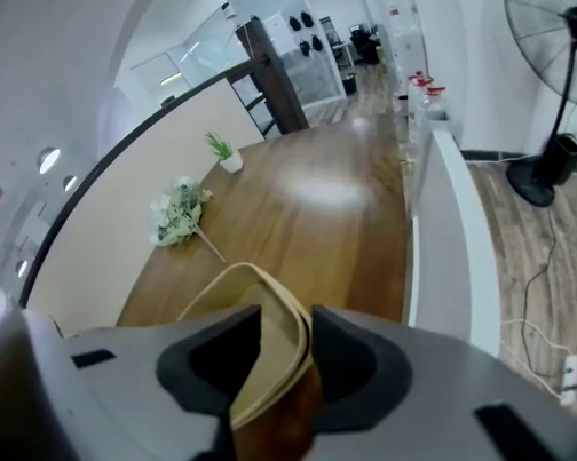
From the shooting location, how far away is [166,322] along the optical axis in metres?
0.262

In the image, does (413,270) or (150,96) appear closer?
(413,270)

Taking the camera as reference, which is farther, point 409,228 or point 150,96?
point 150,96

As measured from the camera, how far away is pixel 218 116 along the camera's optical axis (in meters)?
0.582

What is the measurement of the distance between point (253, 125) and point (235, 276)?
2.655ft

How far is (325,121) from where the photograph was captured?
2080mm

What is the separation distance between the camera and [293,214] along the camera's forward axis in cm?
27.4

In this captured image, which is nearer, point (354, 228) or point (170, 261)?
point (354, 228)

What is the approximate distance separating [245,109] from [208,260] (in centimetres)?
74.2

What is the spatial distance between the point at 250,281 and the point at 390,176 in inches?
9.56

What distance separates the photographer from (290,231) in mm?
257

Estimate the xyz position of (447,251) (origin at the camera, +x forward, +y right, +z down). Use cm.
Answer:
(9.3, 10.8, 1.6)

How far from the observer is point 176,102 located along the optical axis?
0.449m

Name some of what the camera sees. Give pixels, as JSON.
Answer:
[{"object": "standing fan", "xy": [567, 50]}, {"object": "container", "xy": [277, 352]}]

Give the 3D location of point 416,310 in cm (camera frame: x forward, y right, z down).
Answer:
(13.7, 12.2, 7.9)

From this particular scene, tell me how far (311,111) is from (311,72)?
0.666 meters

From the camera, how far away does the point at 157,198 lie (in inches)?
17.40

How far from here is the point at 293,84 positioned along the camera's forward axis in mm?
2432
